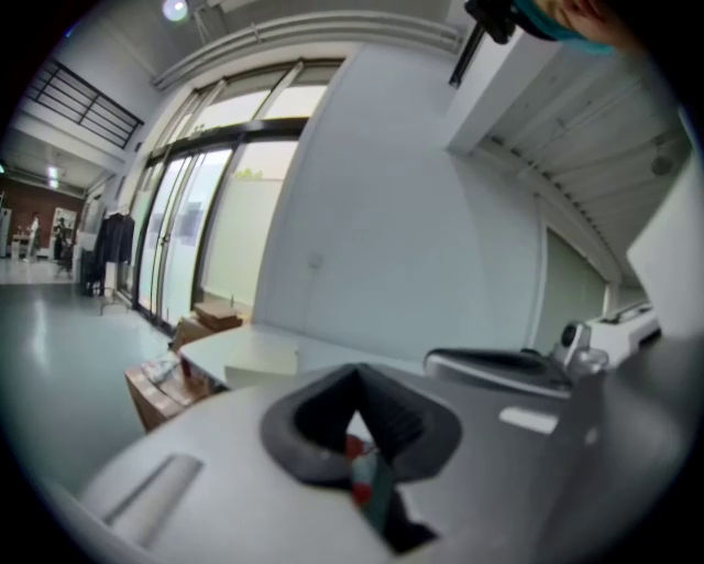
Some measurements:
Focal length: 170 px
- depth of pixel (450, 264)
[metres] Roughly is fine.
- The depth is 1.05 m.
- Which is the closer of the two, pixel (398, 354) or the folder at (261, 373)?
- The folder at (261, 373) is the nearer one.
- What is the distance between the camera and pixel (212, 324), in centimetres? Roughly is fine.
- 81 cm.
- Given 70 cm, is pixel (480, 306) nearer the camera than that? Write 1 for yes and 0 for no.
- 0
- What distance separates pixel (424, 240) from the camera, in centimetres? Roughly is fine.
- 106 cm.
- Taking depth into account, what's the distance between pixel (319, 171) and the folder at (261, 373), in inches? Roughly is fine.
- About 50 in apart.
